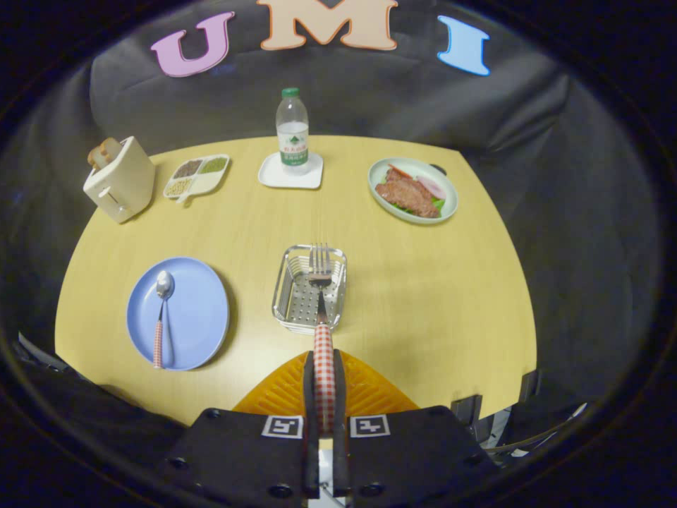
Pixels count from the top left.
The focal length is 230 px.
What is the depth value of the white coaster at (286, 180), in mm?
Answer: 469 millimetres
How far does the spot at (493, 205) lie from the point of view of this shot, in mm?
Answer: 498 millimetres
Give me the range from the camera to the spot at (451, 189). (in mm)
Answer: 465 millimetres
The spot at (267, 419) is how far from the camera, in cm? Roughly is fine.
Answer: 6 centimetres
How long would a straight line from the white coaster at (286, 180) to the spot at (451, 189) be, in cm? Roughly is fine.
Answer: 37 centimetres
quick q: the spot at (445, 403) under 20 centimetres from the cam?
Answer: no
